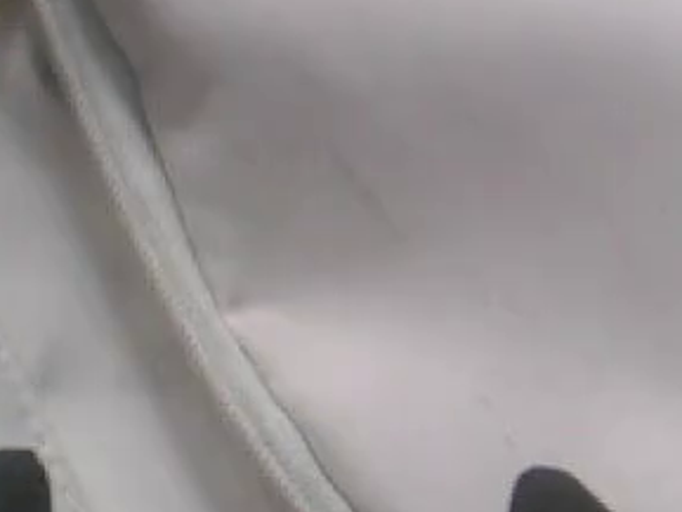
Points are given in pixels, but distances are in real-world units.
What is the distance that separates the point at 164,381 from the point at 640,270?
0.085 meters

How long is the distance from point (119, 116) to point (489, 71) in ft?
0.213

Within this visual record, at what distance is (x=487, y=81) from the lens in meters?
0.202

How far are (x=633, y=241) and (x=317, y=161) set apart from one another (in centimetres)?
5.7

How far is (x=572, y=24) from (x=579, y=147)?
2.1 centimetres

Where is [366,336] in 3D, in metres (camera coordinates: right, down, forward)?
(0.005, 0.014, 0.203)

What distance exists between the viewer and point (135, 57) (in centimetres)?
20.4

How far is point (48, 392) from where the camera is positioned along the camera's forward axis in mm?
197

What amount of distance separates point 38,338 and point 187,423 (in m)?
0.030

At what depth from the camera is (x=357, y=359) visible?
0.200m

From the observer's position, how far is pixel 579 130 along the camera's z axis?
0.669 feet

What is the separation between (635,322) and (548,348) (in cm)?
1.6

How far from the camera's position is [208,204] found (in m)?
0.205

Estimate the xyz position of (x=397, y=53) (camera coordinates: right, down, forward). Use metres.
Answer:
(0.010, -0.035, 0.199)

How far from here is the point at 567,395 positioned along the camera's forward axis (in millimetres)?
201

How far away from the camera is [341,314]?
204 millimetres

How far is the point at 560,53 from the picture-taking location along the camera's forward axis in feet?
0.663

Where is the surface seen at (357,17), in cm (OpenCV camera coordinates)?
(0.3, -4.0, 19.8)
